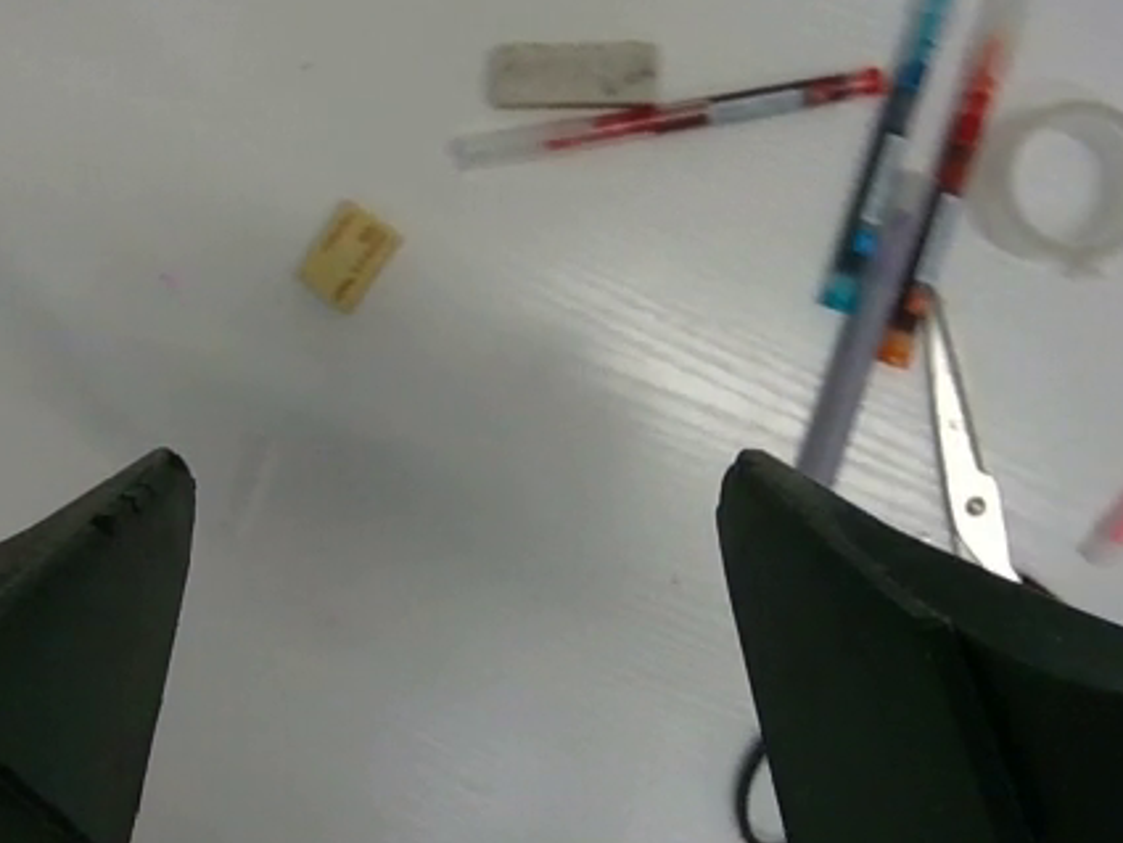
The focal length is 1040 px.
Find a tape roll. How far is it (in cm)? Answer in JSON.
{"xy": [1058, 183], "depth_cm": 33.6}
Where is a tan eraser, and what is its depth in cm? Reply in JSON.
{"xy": [350, 252], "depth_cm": 34.5}
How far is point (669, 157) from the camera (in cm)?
34.9
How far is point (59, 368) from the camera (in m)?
0.364
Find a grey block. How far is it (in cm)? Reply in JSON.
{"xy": [574, 72], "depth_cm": 34.3}
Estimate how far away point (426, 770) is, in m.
0.347
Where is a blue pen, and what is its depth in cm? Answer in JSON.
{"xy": [905, 112], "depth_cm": 34.1}
